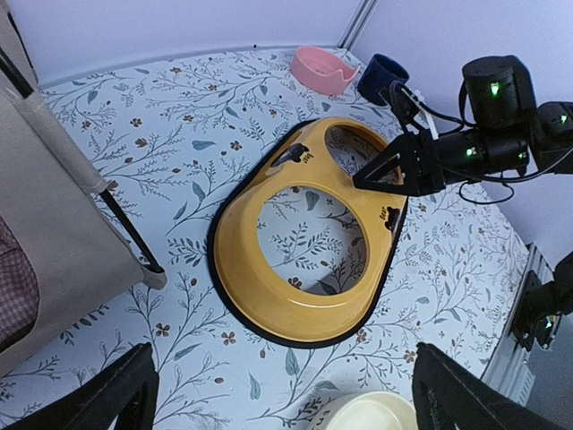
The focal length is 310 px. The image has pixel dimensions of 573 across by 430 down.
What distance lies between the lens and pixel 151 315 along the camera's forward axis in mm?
253

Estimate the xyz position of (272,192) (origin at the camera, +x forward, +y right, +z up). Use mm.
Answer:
(316, -12, 19)

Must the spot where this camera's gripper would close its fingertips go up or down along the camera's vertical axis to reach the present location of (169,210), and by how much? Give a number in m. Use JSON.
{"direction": "up", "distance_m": 0.053}

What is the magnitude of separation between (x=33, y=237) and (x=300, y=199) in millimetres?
304

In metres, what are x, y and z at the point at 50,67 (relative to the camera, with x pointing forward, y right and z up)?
(0.347, -0.368, 0.226)

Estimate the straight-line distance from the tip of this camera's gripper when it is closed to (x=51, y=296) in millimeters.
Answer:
176

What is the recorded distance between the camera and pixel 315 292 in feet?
1.067

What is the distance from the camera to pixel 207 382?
23.8 centimetres

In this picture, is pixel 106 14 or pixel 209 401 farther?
pixel 106 14

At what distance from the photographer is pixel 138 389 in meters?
0.080

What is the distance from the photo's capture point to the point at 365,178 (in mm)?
339

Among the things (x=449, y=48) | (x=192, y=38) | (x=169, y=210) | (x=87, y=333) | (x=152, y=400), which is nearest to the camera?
(x=152, y=400)

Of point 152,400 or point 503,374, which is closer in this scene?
point 152,400

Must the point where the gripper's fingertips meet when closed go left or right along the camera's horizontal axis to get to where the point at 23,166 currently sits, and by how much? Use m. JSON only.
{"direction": "left", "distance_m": 0.134}

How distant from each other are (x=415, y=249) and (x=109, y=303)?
0.394 metres

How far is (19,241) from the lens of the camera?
13.2 cm

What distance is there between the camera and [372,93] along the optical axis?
589 mm

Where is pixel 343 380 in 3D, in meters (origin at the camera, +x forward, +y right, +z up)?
(0.278, 0.061, -0.174)

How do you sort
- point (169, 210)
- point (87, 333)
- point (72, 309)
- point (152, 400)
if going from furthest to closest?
1. point (169, 210)
2. point (87, 333)
3. point (72, 309)
4. point (152, 400)

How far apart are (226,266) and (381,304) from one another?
192mm

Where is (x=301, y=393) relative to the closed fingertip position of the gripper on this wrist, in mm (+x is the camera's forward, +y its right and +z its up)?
(164, 16, -124)

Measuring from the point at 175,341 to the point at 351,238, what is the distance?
0.798 feet

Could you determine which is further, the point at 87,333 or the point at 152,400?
the point at 87,333

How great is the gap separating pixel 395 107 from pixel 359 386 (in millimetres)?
307

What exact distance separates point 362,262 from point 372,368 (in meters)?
0.132

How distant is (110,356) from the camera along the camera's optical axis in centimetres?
21.9

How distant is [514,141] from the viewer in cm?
23.8
